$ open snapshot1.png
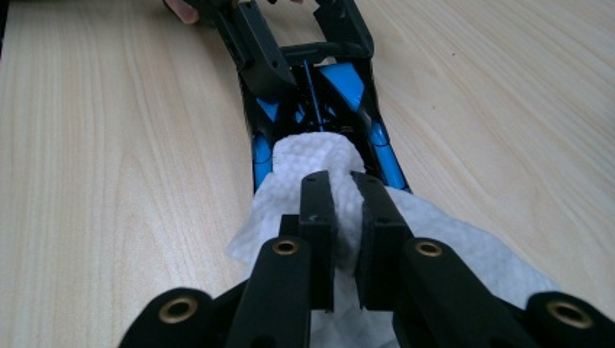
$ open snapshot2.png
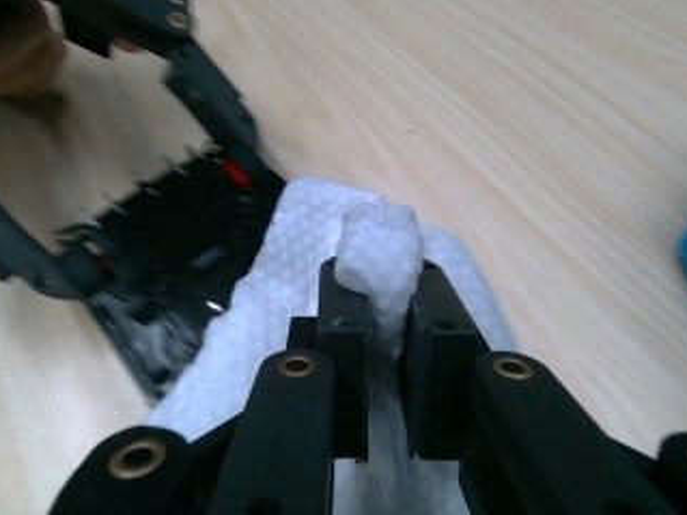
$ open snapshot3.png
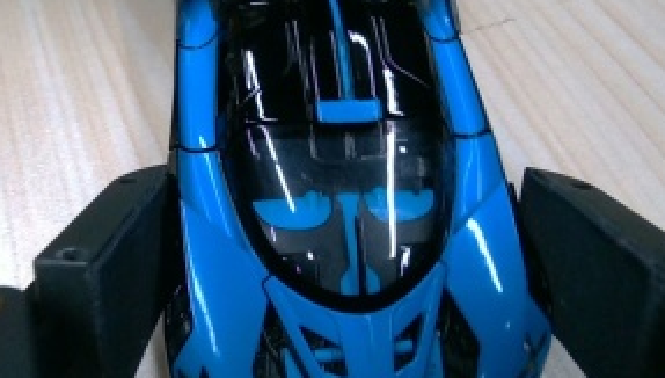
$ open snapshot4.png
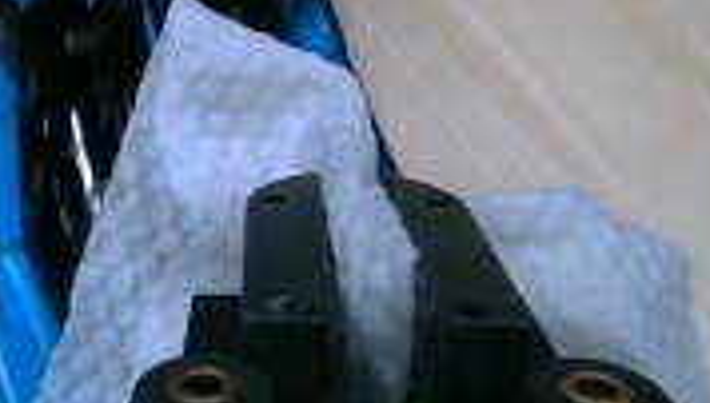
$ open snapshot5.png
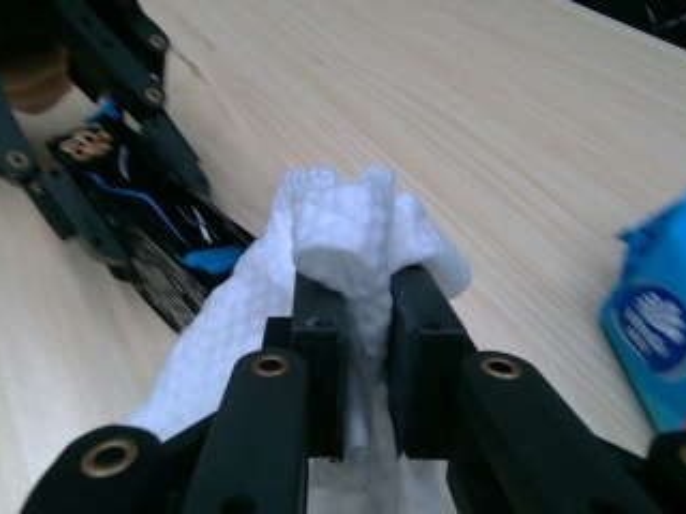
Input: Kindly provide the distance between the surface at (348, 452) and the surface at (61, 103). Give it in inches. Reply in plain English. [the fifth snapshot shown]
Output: 11.5 in
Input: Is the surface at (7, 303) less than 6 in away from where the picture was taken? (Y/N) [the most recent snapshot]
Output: N
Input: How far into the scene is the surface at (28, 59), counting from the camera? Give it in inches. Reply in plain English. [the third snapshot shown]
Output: I'd say 5.1 in.
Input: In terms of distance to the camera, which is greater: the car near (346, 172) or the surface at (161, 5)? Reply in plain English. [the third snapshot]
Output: The surface at (161, 5), by depth.
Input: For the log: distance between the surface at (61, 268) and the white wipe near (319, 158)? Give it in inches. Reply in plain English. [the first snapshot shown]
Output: 4.9 in
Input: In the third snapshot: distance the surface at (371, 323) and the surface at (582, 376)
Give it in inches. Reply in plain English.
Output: I'd say 2.5 in.
